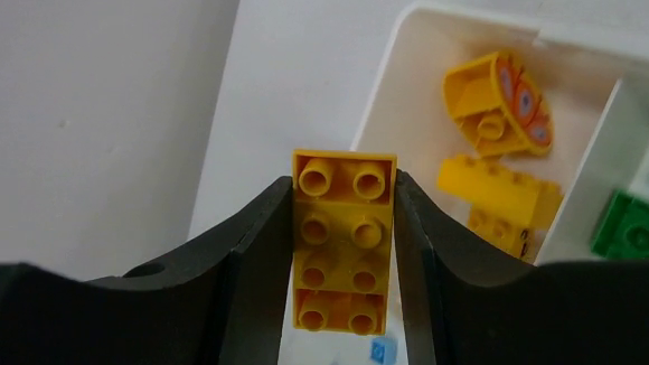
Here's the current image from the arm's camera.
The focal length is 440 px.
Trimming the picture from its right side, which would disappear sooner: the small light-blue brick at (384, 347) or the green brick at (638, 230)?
the green brick
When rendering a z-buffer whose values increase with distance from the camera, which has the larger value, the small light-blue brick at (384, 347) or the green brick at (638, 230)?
the small light-blue brick
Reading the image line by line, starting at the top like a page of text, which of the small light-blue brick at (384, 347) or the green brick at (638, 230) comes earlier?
the green brick
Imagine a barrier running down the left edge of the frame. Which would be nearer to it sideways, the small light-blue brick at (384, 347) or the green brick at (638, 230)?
the small light-blue brick
